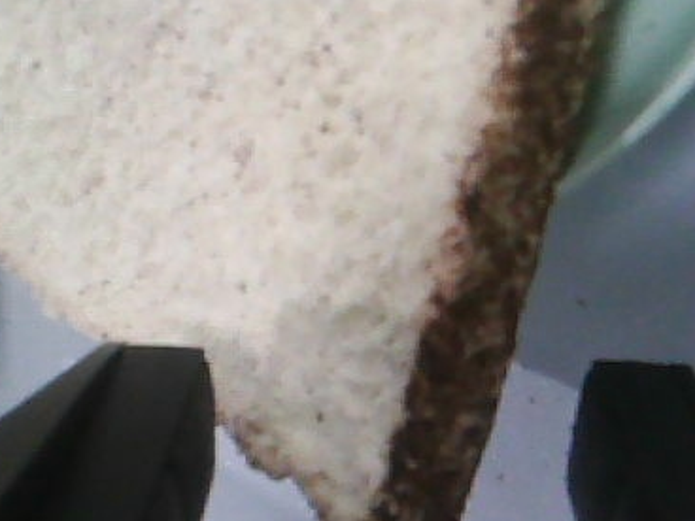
Q: What distance separates the surface at 590,497 from the camera (cm)? Return JSON.
A: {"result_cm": 10.7}
Q: How far into the scene is the surface at 563,282, counting from the camera (cm)? Return JSON.
A: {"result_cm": 14.1}
Q: please estimate depth for the surface at 393,112
Answer in cm. Return JSON.
A: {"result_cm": 11.5}
